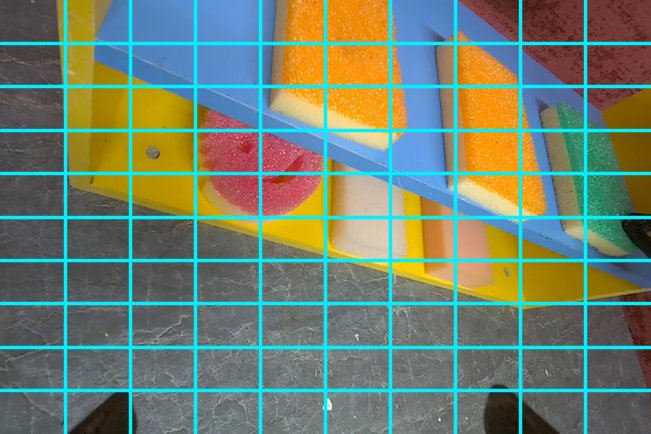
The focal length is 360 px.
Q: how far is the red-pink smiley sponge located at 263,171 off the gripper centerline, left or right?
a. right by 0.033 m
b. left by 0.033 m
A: b
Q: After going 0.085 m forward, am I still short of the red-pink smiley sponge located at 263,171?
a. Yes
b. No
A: a
